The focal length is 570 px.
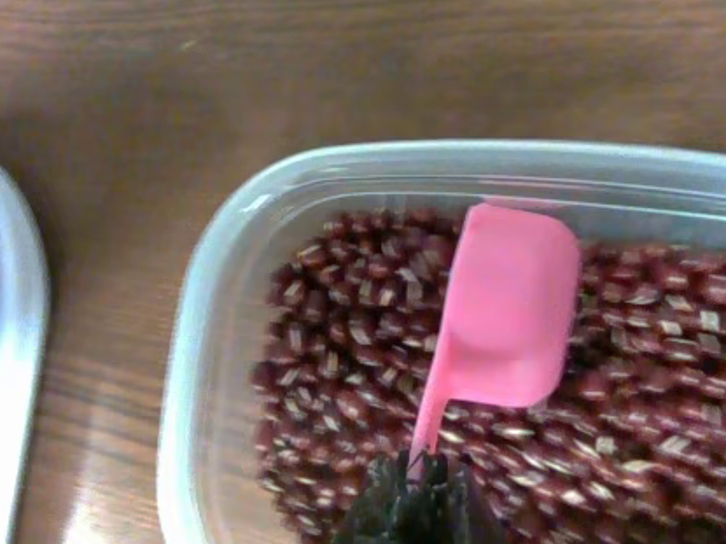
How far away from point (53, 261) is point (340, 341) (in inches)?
7.06

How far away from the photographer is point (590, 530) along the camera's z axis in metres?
0.13

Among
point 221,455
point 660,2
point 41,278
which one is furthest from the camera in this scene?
point 41,278

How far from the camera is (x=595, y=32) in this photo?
0.18 m

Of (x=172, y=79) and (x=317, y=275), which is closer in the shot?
(x=317, y=275)

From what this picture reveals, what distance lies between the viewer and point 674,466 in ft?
0.39

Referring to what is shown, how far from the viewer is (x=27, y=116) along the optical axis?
0.29 m

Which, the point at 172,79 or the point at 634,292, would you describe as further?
the point at 172,79

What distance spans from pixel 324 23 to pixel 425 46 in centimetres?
4.4

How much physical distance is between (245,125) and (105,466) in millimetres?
151

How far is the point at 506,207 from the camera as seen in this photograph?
0.12m

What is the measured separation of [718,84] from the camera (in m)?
0.16

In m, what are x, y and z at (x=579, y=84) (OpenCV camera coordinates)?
(0.071, -0.061, 0.179)

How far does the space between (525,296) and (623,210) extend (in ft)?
0.09

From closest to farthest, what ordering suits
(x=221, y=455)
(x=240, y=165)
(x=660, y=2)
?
1. (x=221, y=455)
2. (x=660, y=2)
3. (x=240, y=165)

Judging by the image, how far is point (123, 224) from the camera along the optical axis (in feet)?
0.84

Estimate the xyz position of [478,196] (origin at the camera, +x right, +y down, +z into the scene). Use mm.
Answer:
(26, -17, 125)

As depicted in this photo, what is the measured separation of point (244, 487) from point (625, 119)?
0.510 feet

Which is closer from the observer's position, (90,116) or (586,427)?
(586,427)

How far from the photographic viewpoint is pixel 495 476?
0.444 feet

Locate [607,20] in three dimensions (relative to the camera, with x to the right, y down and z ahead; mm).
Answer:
(80, -82, 178)

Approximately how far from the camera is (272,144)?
0.747 feet

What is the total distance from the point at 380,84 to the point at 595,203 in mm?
118
